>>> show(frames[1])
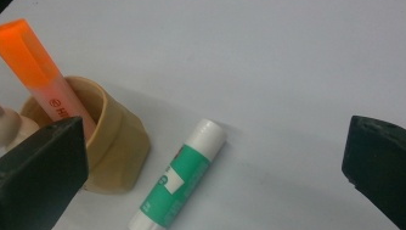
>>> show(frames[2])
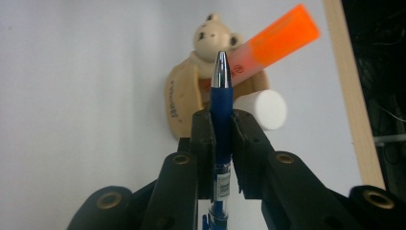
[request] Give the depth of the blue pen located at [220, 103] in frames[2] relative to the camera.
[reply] 3.7 inches
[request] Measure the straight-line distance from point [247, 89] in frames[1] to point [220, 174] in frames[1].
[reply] 3.1 inches
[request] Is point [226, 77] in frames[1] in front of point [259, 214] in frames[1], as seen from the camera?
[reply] no
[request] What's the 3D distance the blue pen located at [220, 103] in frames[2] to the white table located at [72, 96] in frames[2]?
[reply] 5.8 inches
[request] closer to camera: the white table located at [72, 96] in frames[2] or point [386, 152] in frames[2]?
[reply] the white table located at [72, 96] in frames[2]
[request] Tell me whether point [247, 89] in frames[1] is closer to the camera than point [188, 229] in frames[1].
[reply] no
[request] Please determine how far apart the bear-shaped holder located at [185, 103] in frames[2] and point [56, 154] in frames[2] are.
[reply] 4.4 inches
